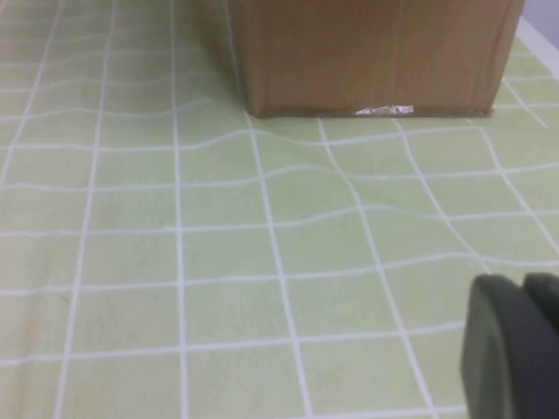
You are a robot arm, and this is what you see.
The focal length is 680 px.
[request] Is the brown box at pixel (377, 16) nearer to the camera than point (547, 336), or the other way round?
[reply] That would be point (547, 336).
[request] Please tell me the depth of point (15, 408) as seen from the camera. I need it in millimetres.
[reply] Somewhere near 267 millimetres.
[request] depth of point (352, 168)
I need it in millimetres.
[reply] Approximately 403 millimetres.
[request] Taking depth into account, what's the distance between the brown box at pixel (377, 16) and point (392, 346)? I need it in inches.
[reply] roughly 8.1 inches
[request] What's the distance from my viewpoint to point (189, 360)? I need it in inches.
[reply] 11.3 inches.
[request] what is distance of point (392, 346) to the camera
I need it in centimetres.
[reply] Roughly 29.7 centimetres.
